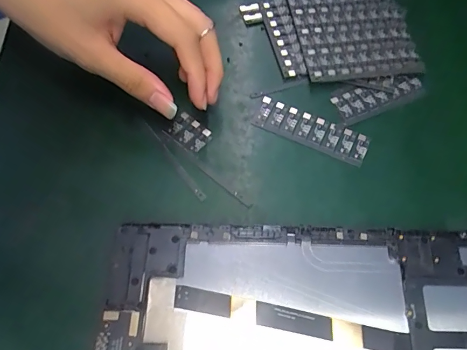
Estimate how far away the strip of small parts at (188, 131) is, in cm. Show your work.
Edges: (172, 120), (206, 145)
True size: about 3.4 cm
Apparent size = sqrt((206 - 172)^2 + (145 - 120)^2) = 42 px
Focal length: about 400 px
Depth = focal length * true size / apparent size = 400 * 3.4 / 42 = 32.4 cm
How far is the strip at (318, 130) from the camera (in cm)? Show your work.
Edges: (257, 108), (367, 153)
True size: about 9.8 cm
Apparent size = sqrt((367 - 257)^2 + (153 - 108)^2) = 119 px
Depth = focal length * true size / apparent size = 400 * 9.8 / 119 = 32.9 cm
